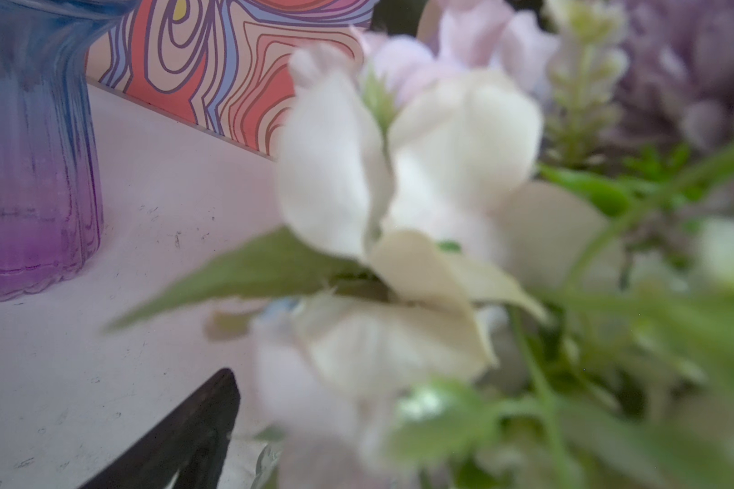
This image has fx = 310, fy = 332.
Figure out if the end effector must move up or down in its own image frame to point at the vase at (32,0).
up
Whether the vase at (32,0) is to the gripper's right.
Nope
how far forward must the claw go to be level with the vase at (32,0)
In cm, please. Round it. Leave out the unit.
9
